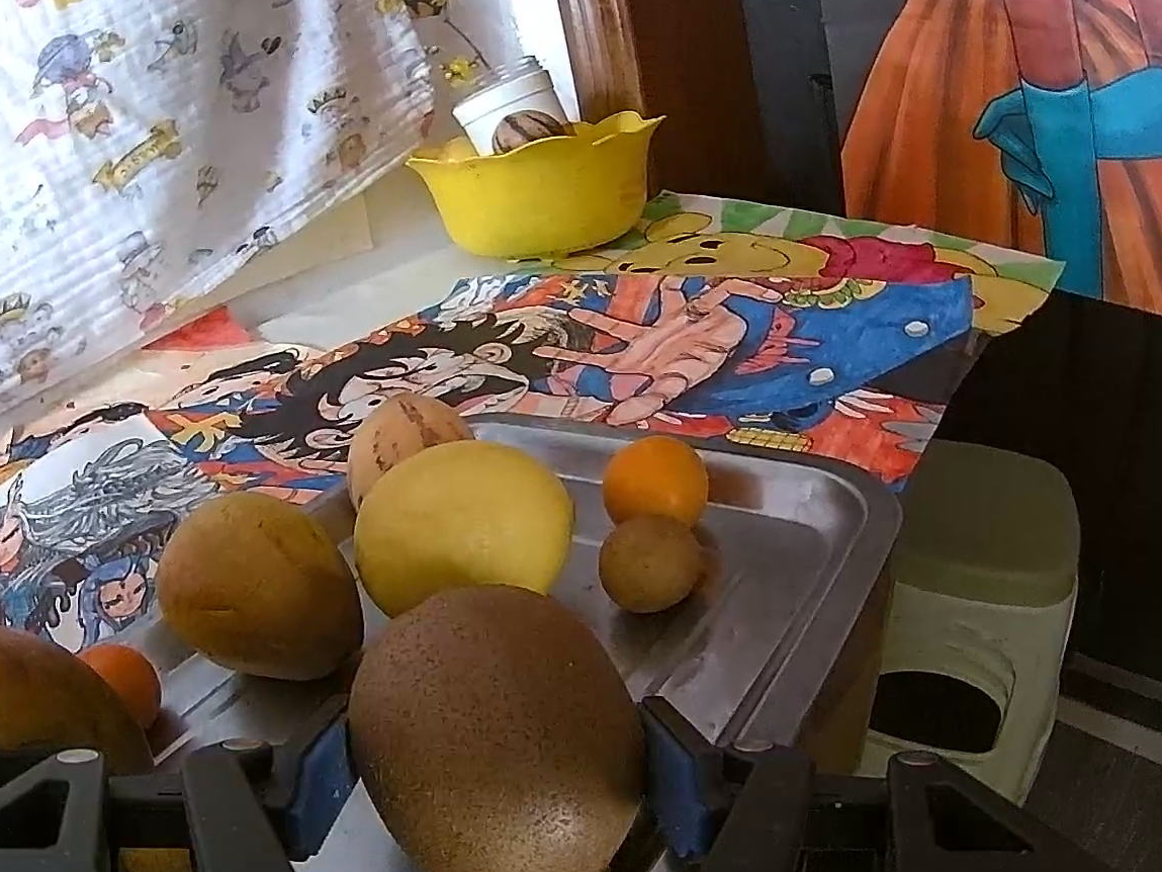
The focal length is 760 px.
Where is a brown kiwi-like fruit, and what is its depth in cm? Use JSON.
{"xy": [492, 720], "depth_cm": 11.4}
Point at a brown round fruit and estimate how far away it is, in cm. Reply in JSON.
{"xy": [649, 560], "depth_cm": 19.8}
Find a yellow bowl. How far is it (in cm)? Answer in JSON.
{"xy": [559, 195], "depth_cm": 51.3}
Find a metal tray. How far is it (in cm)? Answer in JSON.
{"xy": [795, 533], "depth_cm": 21.7}
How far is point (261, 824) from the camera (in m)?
0.075
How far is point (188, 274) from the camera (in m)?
0.513
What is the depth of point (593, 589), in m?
0.223
